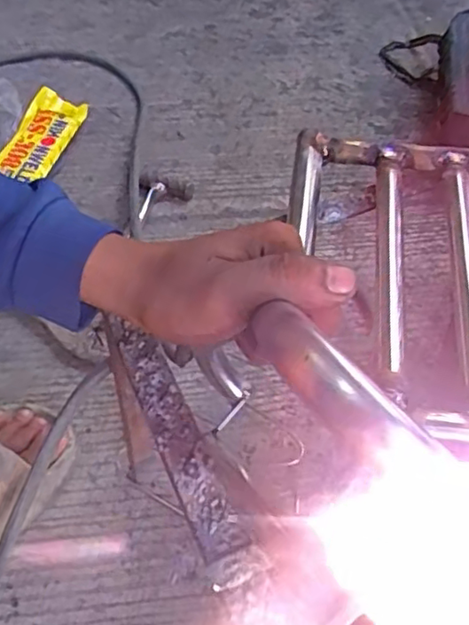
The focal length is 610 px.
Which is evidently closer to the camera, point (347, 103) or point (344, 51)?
point (347, 103)

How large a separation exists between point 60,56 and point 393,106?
0.640 m

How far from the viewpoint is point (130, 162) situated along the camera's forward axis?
947 millimetres

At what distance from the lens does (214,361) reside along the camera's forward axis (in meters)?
0.480

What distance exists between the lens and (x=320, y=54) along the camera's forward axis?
3.770ft

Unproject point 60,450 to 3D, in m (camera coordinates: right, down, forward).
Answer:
(-0.170, 0.136, 0.622)

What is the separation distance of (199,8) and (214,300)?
120.2 centimetres

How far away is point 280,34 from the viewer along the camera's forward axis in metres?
1.216

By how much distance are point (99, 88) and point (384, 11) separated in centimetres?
62.6

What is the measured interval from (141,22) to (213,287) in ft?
3.787

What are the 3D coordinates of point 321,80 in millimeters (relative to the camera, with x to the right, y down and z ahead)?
(159, -425, 1099)

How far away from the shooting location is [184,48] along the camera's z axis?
116.9 centimetres

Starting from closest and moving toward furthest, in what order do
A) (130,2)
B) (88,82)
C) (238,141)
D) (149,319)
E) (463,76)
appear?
(149,319)
(463,76)
(238,141)
(88,82)
(130,2)

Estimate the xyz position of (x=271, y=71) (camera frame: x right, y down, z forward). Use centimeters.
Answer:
(7.0, -44.8, 112.0)

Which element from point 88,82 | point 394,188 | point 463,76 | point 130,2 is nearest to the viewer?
point 394,188

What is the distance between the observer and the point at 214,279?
0.912 feet

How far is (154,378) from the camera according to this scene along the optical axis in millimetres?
362

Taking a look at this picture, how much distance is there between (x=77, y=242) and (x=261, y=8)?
1.144 meters

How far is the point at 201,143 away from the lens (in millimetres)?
987

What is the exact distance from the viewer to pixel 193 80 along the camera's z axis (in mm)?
1110

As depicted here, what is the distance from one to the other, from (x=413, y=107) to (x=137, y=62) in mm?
528

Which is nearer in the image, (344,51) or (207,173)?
(207,173)

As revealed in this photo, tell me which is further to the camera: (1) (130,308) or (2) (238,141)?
(2) (238,141)
